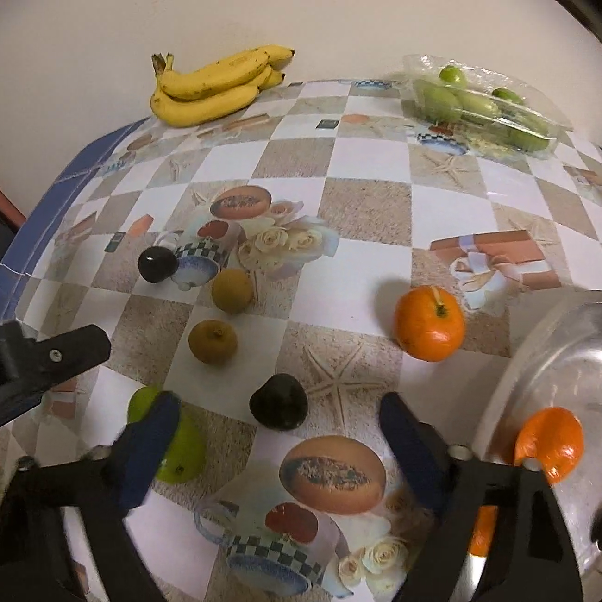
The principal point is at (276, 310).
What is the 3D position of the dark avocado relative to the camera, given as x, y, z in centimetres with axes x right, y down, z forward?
(0.1, 3.8, 12.4)
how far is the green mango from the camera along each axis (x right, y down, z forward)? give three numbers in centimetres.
(-4.5, 6.1, 11.9)
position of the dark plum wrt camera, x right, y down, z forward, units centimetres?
(-8.3, -3.8, 18.5)
